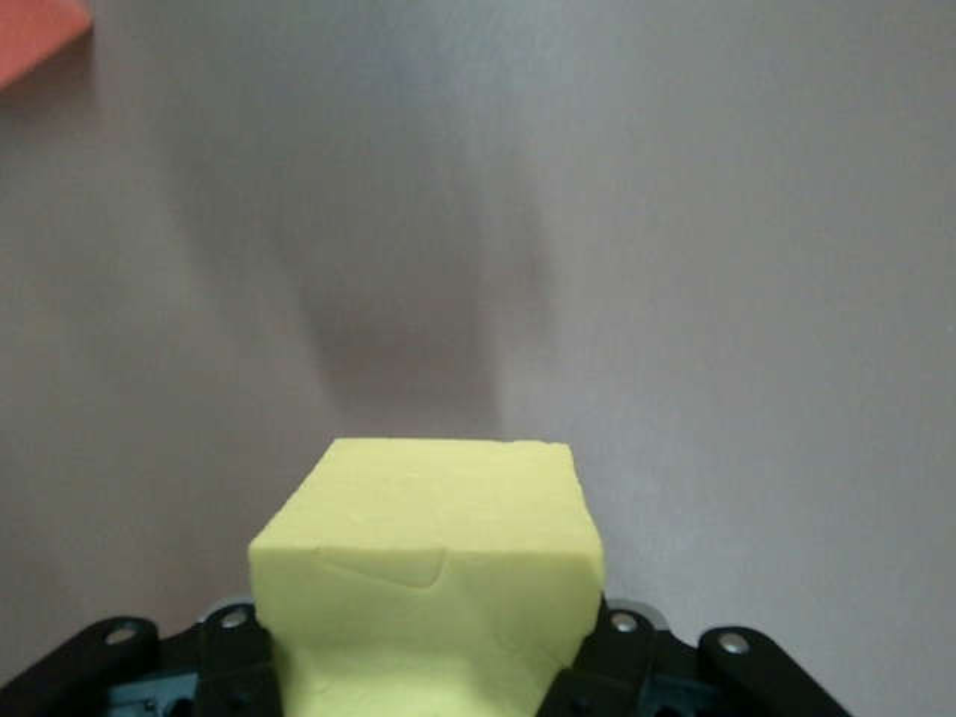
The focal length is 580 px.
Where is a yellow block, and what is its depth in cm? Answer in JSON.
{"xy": [429, 571], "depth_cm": 10.4}
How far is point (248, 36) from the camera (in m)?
0.227
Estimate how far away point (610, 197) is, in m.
0.232
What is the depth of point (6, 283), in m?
0.249
